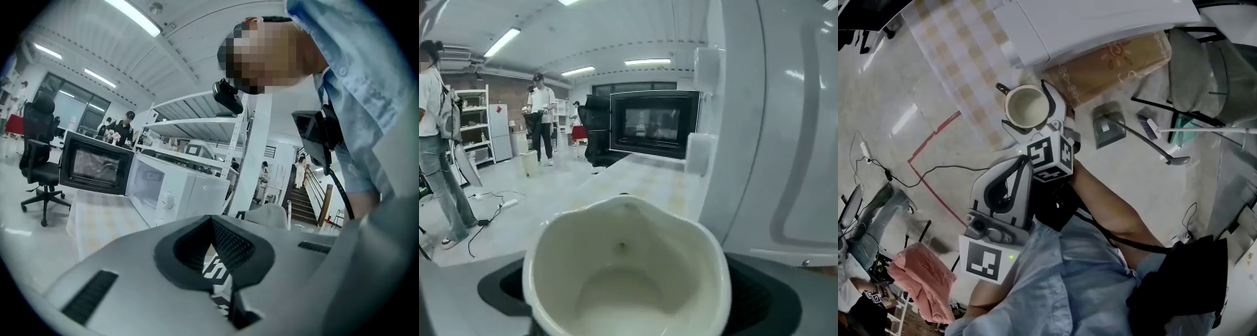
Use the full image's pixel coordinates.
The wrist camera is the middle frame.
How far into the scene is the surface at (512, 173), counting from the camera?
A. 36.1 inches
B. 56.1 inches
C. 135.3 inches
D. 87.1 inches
D.
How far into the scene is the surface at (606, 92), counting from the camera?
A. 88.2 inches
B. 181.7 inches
B.
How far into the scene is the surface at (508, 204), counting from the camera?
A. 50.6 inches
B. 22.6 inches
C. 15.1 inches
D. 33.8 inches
A.
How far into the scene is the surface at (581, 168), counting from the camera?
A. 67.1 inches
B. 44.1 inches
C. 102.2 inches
C.
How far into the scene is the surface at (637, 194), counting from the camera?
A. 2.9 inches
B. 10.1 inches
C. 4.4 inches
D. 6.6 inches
B.
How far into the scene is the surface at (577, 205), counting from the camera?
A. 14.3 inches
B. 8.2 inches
B.
